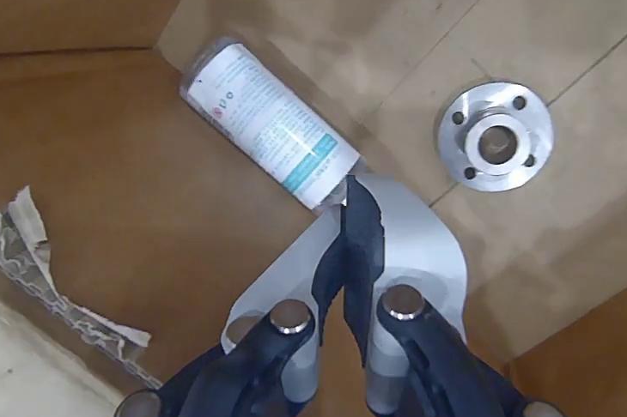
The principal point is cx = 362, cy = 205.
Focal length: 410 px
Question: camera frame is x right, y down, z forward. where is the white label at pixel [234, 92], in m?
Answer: (-0.056, -0.058, 0.204)

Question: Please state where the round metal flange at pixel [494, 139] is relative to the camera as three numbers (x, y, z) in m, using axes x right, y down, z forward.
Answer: (0.077, -0.037, 0.215)

